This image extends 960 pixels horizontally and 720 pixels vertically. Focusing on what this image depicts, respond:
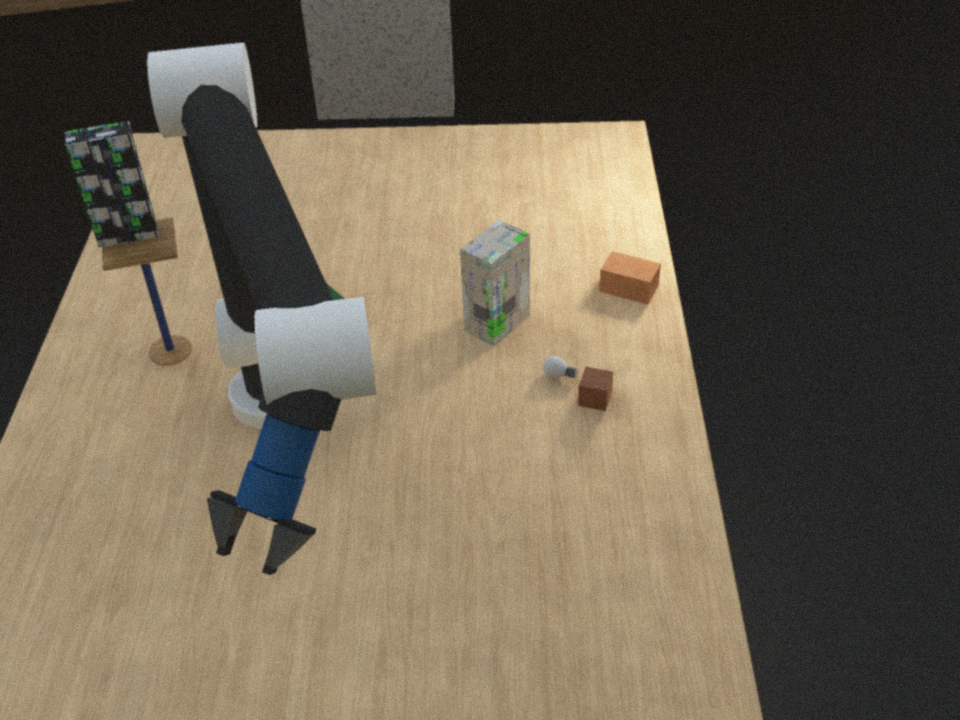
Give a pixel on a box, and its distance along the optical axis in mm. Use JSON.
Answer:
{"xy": [495, 282], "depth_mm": 1721}

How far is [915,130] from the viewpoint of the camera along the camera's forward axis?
11.368ft

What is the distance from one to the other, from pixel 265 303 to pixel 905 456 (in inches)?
70.81

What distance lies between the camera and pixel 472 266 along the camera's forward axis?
1.723 meters

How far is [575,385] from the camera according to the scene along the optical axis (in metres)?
1.734

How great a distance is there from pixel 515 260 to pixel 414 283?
0.251 m

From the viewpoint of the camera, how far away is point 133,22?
4163 mm

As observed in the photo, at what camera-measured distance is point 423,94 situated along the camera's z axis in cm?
354.9

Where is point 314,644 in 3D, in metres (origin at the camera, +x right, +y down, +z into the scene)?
(-0.206, 0.354, 1.409)

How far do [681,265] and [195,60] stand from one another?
1931mm

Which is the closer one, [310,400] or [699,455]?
[310,400]

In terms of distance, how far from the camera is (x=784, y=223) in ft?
10.288

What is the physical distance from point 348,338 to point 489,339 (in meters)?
0.724

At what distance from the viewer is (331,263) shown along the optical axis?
197.6 cm

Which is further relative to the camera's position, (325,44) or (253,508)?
(325,44)

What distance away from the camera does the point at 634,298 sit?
187.2 centimetres

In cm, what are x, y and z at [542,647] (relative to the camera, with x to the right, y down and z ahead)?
(7.7, 35.5, 139.5)

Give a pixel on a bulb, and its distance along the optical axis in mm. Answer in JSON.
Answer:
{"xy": [558, 368], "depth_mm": 1724}
